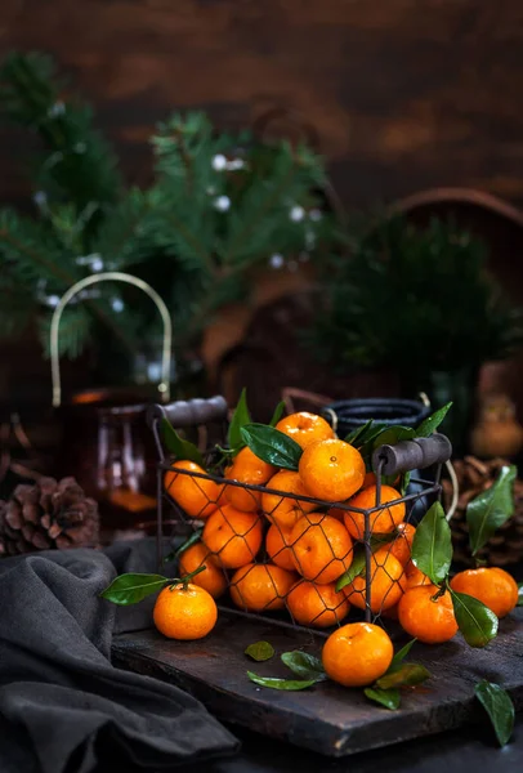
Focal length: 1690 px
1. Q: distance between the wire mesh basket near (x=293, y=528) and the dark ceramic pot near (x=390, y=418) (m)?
0.21 m
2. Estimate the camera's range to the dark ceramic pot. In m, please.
1.51 m
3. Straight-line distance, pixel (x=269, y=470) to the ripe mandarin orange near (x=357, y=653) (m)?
0.21 m
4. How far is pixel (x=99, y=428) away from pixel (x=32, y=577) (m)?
0.28 m
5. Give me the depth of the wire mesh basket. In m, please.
1.35 m
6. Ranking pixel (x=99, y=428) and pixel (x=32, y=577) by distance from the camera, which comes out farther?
pixel (x=99, y=428)
